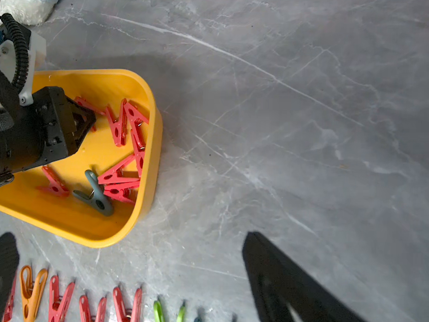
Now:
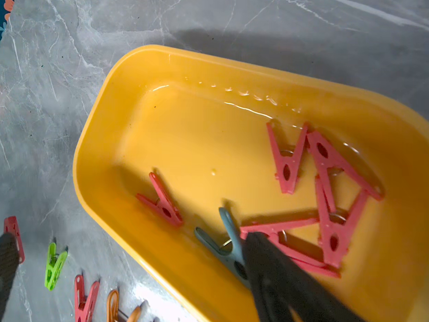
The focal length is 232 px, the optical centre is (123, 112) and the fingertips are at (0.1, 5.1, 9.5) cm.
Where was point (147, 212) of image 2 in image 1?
[45, 196]
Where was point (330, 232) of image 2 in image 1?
[139, 158]
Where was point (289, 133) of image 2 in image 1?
[114, 109]
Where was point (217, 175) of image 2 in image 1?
[86, 151]
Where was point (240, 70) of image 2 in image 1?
[86, 74]
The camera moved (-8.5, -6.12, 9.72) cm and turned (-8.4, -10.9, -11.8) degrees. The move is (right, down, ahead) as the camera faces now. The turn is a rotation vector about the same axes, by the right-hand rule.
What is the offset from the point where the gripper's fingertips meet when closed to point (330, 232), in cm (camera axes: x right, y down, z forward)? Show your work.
In image 1: (139, 158)
Lens distortion: small
Without the rotation = (139, 158) rotated by (8.4, 10.9, 11.8) degrees = (177, 131)
Parallax in x = 177 − 330 = -153 px
Pixels from centre = 177 − 123 = 54 px
Depth = (focal length × move right − pixels from centre × move ahead) / parallax = (232 × (-8.5) − 54 × 9.72) / (-153) = (-1972 − 524.88) / (-153) = -2496.88 / (-153) = 16.3 cm
Right of the camera ≈ 14.5 cm
Down from the camera ≈ 7.9 cm
Offset = (right, down, depth) − fingertips = (14.5, 7.9, 16.3) − (0.1, 5.1, 9.5) = (14.4, 2.8, 6.8) cm
If I closed now, would that point be between the fingertips? no
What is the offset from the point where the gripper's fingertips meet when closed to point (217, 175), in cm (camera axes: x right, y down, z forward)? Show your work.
In image 1: (86, 151)
Lens distortion: small
Without the rotation = (86, 151) rotated by (8.4, 10.9, 11.8) degrees = (127, 113)
Parallax in x = 127 − 217 = -90 px
Pixels from centre = 127 − 123 = 4 px
Depth = (focal length × move right − pixels from centre × move ahead) / parallax = (232 × (-8.5) − 4 × 9.72) / (-90) = (-1972 − 38.88) / (-90) = -2010.88 / (-90) = 22.3 cm
Right of the camera ≈ 9.0 cm
Down from the camera ≈ 5.6 cm
Offset = (right, down, depth) − fingertips = (9.0, 5.6, 22.3) − (0.1, 5.1, 9.5) = (8.9, 0.5, 12.8) cm
If I closed now, would that point be between the fingertips? no
